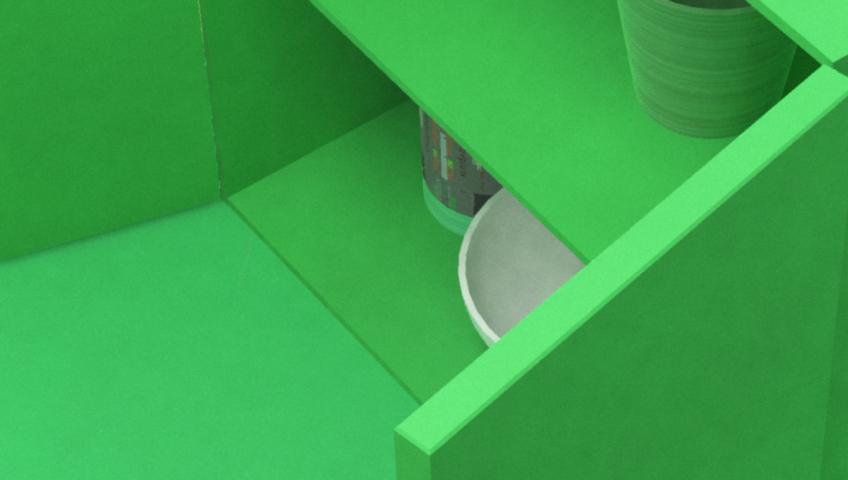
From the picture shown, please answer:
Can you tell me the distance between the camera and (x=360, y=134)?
1.523 metres

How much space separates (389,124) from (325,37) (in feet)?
0.245

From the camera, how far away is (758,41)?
46.87 inches

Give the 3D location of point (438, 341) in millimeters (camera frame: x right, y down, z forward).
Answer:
(7, 46, 1434)

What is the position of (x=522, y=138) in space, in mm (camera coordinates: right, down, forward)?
(39, -40, 1242)

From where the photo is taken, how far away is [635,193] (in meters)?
1.221

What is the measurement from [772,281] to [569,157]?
0.240m

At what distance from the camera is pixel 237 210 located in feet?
4.901

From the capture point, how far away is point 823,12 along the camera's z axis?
3.280ft

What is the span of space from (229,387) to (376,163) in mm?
147

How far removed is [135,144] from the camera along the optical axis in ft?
4.770

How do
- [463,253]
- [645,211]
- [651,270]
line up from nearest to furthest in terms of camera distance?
[651,270] < [645,211] < [463,253]

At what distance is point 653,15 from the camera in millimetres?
1186

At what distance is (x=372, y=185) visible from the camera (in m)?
1.500

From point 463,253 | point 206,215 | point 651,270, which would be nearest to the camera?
point 651,270

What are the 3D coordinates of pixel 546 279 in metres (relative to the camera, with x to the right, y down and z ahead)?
(0.056, 0.018, 1.446)

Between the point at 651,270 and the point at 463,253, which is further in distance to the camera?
the point at 463,253

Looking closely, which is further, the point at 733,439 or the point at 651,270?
the point at 733,439

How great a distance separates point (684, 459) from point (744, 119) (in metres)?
0.241

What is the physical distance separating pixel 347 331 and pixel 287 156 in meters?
0.105

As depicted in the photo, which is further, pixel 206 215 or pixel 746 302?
pixel 206 215

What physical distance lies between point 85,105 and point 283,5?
10.0cm

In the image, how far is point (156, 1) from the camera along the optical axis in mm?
1395
